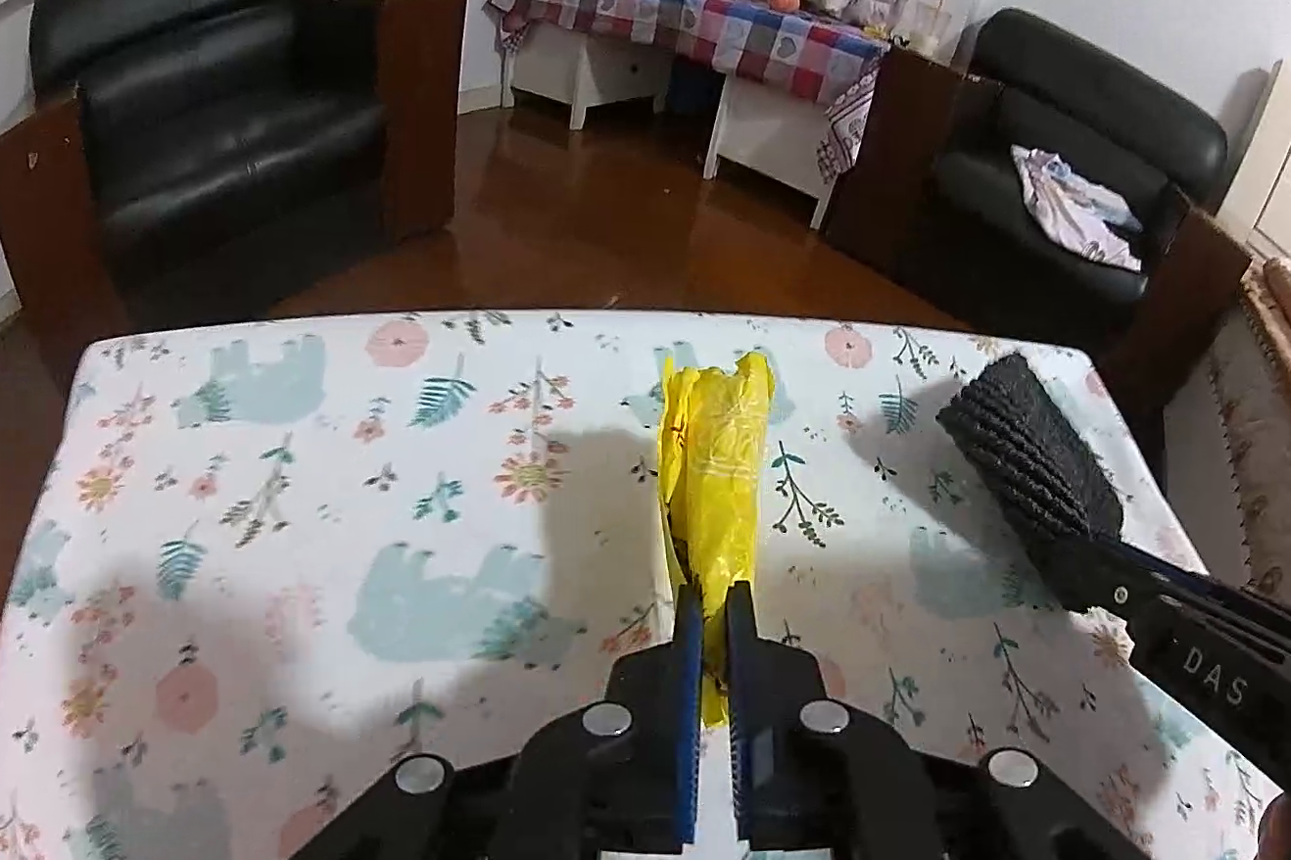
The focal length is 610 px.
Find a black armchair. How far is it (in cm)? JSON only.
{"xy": [978, 257], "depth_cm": 118.3}
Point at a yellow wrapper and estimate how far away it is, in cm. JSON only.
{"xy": [717, 416], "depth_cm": 14.7}
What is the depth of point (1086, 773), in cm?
15.2
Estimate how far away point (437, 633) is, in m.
0.15
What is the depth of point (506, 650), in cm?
14.9
